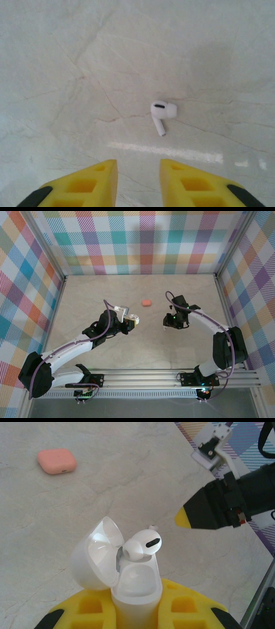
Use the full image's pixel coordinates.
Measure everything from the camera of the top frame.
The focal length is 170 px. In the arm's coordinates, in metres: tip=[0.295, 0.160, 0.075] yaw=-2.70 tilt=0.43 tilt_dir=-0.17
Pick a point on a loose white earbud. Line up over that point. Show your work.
Loose white earbud: pixel (162, 113)
Going straight down, the gripper lands at: (163, 128)
Offset right in the picture ≈ 0.001 m
Offset up in the picture ≈ 0.016 m
Picture right, in the arm's axes = (cos(yaw), sin(yaw)) = (cos(-2.70), sin(-2.70)) = (-0.904, -0.427)
Picture up, in the arm's axes = (-sin(yaw), cos(yaw)) = (0.427, -0.904)
Move = offset right · picture right + offset up · picture up = 0.001 · (-0.904, -0.427) + 0.016 · (0.427, -0.904) = (0.006, -0.015) m
New position = tip + move = (0.295, 0.160) + (0.006, -0.015) = (0.301, 0.145) m
Length of the move = √(0.006² + (-0.015)²) = 0.016 m
Lined up before moving (within 0.02 m)? 0.016 < 0.02, so yes
